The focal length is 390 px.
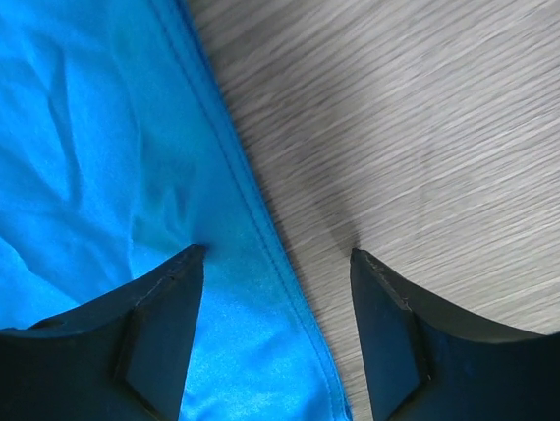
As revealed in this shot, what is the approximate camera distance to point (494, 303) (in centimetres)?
16.6

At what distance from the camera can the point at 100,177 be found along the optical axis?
0.14 m

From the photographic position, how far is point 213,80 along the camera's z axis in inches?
4.73

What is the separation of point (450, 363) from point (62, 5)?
132 millimetres

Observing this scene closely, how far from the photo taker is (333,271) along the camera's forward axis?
0.16m

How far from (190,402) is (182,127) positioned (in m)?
0.15

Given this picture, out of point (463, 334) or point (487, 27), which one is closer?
point (463, 334)

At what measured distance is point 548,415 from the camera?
1.71 inches

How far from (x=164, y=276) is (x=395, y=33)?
0.10 m

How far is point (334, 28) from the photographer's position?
0.372ft

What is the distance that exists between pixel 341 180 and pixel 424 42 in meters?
0.05

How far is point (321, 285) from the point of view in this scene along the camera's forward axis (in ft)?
0.53

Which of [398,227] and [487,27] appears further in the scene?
[398,227]

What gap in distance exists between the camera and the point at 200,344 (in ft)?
0.58

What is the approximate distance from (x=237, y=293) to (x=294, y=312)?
0.03 m

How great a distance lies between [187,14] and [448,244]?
0.405 feet

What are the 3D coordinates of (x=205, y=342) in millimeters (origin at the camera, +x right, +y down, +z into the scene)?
(-34, 61, 177)

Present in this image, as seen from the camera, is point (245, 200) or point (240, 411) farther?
point (240, 411)

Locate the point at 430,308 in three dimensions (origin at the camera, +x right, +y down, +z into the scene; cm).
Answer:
(3.5, 2.2, 8.8)

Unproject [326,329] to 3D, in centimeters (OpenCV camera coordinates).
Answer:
(2.1, 5.4, 17.3)

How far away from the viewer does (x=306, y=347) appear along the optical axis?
0.580 ft

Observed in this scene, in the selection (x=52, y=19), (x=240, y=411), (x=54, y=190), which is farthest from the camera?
(x=240, y=411)

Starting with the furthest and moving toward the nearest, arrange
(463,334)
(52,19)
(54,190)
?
1. (54,190)
2. (52,19)
3. (463,334)
